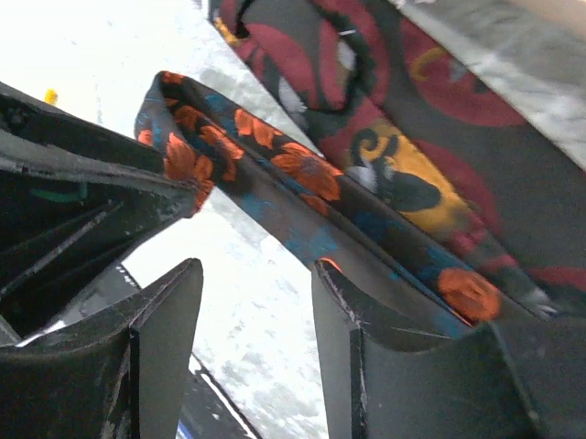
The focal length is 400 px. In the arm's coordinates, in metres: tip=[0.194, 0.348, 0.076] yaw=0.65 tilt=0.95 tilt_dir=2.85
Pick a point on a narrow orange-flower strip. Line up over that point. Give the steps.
Narrow orange-flower strip: pixel (188, 168)
Going straight down, the gripper lands at: (325, 245)
Error right in the picture ≈ -0.049 m
Error up in the picture ≈ 0.036 m
Picture right, in the arm's axes = (cos(yaw), sin(yaw)) = (cos(0.65), sin(0.65)) = (0.796, 0.605)
Picture up, in the arm's axes = (-sin(yaw), cos(yaw)) = (-0.605, 0.796)
Move = error right · picture right + error up · picture up = -0.049 · (0.796, 0.605) + 0.036 · (-0.605, 0.796) = (-0.061, -0.001) m
New position = tip + move = (0.194, 0.348) + (-0.061, -0.001) = (0.133, 0.347) m
Length of the move = √((-0.061)² + (-0.001)²) = 0.061 m
Lined up before the move (within 0.02 m)? 0.061 ≥ 0.02, so no
